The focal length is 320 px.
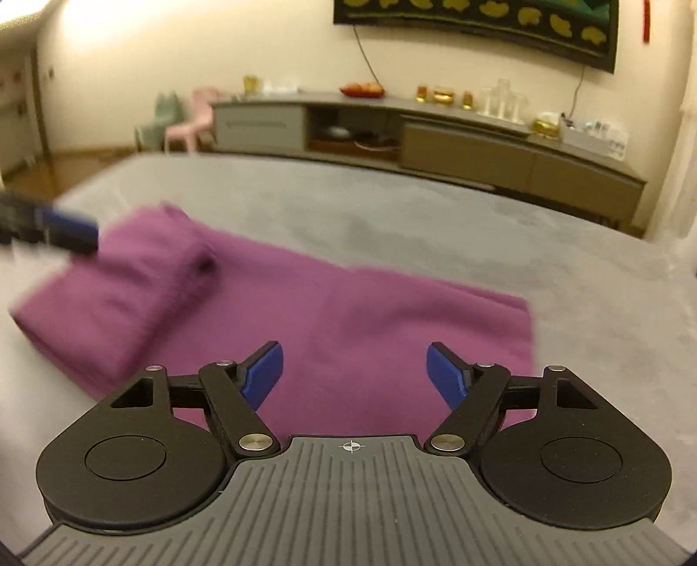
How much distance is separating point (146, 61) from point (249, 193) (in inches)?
101.29

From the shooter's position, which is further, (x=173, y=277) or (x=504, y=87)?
(x=504, y=87)

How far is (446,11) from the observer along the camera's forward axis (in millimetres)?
1080

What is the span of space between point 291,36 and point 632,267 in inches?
76.00

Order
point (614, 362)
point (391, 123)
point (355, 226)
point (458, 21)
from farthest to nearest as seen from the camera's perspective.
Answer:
point (391, 123)
point (458, 21)
point (355, 226)
point (614, 362)

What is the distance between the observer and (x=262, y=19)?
142.7 cm

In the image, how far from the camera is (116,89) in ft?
6.540

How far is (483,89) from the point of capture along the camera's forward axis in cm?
132.6

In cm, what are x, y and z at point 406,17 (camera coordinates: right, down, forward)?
(23.9, -123.9, 116.4)

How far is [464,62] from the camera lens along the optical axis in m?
1.288

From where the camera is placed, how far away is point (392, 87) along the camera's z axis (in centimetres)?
149.7

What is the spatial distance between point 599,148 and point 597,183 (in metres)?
0.280

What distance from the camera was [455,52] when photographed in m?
1.272

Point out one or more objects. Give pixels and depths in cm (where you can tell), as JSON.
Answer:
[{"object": "grey bed cover", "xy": [392, 209], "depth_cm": 40.7}, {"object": "purple garment", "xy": [349, 322]}]

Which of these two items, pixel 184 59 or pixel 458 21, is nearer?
pixel 458 21

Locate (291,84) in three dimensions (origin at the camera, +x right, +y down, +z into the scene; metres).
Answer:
(-0.384, -1.148, 1.655)

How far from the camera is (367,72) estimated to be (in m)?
1.490

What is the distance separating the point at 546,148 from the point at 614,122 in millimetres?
593
